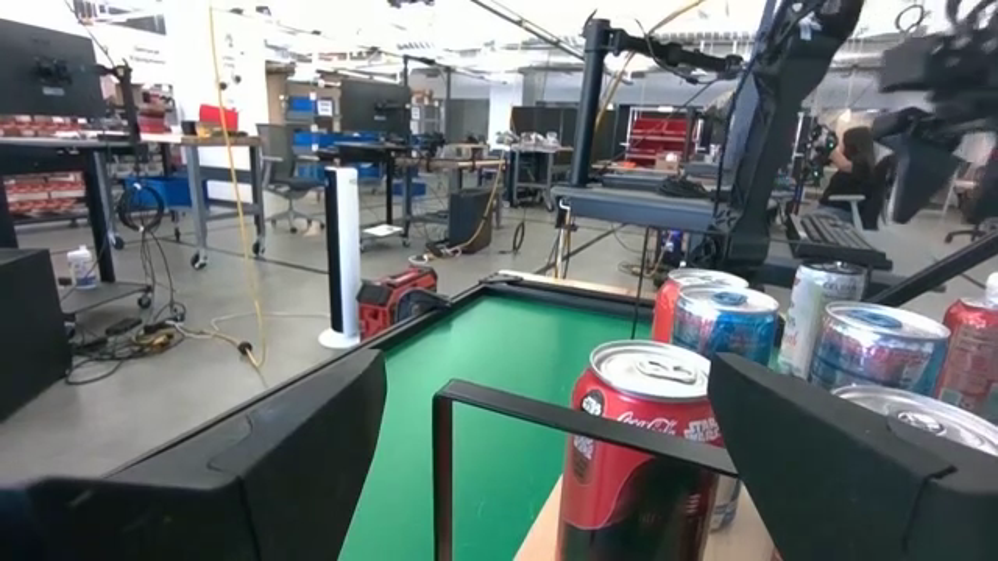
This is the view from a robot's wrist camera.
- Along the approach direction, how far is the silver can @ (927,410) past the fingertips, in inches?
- 2.4 in
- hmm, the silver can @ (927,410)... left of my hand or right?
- right
